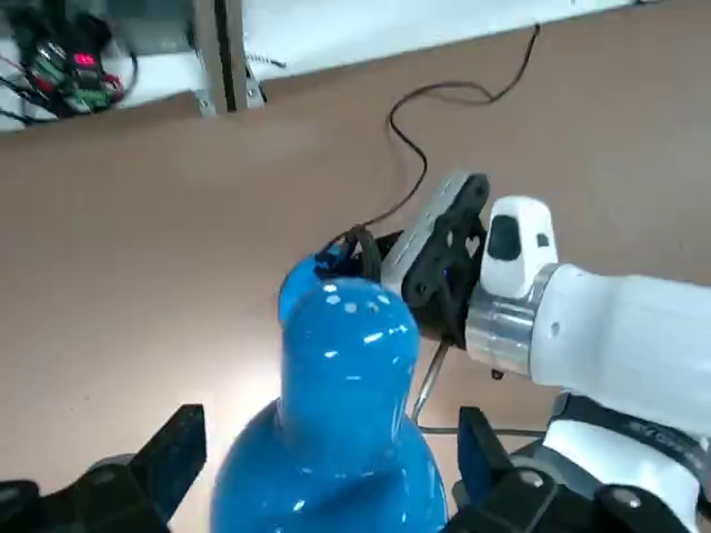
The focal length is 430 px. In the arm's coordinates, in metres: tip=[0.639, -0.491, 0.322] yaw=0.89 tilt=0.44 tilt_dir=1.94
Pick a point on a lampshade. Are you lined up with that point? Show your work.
Lampshade: at (338, 444)
Where the gripper would land: (334, 412)
Gap right in the image ≈ -0.004 m
Gap up in the image ≈ -0.007 m
Image right, in the arm's axes = (cos(yaw), sin(yaw)) = (cos(0.89), sin(0.89)) = (0.629, 0.777)
Image up, in the arm's axes = (-sin(yaw), cos(yaw)) = (-0.777, 0.629)
Move = gap right · image right + gap up · image up = -0.004 · (0.629, 0.777) + (-0.007) · (-0.777, 0.629) = (0.003, -0.008) m
Goal = tip + move = (0.639, -0.491) + (0.003, -0.008) = (0.642, -0.499) m
Distance to move = √(0.003² + (-0.008)²) = 0.009 m
Lined up (within 0.02 m)? 0.009 < 0.02, so yes
